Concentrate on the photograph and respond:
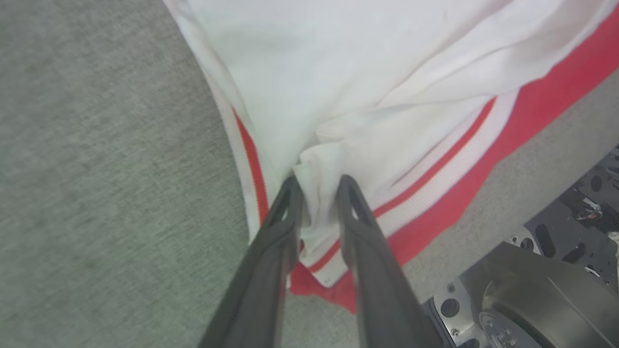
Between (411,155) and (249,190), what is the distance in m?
0.063

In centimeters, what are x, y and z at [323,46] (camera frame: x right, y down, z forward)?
(0.5, -4.5, 9.8)

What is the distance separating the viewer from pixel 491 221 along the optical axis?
0.137 metres

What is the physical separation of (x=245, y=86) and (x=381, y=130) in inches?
2.01

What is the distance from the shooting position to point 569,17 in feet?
0.344

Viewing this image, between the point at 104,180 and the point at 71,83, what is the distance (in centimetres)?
3.3

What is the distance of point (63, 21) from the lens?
0.090 meters

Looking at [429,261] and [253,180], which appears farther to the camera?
[429,261]

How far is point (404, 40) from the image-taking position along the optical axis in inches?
3.94

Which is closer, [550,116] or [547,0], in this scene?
[547,0]

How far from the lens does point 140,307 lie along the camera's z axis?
109 mm

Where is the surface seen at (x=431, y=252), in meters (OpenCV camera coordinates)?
(0.059, 0.038, 0.134)

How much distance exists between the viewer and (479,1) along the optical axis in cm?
10.0

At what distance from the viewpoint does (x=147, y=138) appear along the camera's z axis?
0.099m

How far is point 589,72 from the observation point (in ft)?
0.389

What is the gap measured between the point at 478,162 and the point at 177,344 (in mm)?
143

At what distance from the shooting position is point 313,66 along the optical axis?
0.098 metres

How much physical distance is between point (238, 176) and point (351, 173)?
0.041 meters

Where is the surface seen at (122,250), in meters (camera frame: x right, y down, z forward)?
(-0.065, 0.027, 0.104)

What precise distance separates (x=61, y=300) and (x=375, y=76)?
13.7cm

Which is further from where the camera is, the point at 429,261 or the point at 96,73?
the point at 429,261
